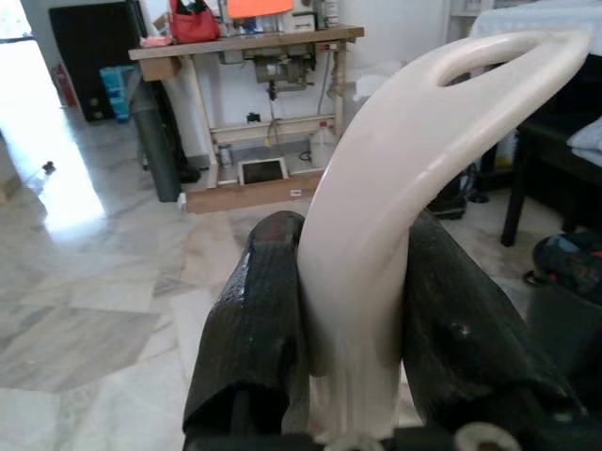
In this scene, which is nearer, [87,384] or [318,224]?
[318,224]

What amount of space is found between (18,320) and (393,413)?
1493mm

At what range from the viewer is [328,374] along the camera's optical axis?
0.241 ft

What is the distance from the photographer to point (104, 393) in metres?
0.955

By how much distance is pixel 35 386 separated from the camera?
3.256ft

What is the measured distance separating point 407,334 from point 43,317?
4.807ft

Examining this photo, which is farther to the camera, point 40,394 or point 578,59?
point 40,394

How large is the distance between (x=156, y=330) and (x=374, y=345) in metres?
1.187

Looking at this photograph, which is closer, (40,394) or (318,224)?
(318,224)

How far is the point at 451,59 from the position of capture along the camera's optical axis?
6.6cm

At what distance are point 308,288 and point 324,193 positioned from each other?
0.017m

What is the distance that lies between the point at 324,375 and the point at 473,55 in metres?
0.065

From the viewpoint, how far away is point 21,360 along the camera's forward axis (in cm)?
107.2

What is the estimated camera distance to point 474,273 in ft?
0.213

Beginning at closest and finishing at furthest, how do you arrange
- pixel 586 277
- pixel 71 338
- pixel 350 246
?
pixel 350 246 < pixel 586 277 < pixel 71 338

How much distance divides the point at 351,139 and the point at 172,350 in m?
1.118

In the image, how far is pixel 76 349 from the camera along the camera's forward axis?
108.9 centimetres

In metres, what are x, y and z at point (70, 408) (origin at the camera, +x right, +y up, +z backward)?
(-0.564, -0.457, -0.928)

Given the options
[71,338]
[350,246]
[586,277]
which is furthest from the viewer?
[71,338]

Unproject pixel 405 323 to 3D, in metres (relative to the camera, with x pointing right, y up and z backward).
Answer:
(0.018, -0.018, -0.067)

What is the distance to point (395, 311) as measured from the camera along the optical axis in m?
0.066

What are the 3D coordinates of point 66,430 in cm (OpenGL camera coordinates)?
(-54.4, -48.6, -88.3)

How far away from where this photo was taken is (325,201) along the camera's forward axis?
0.216 feet
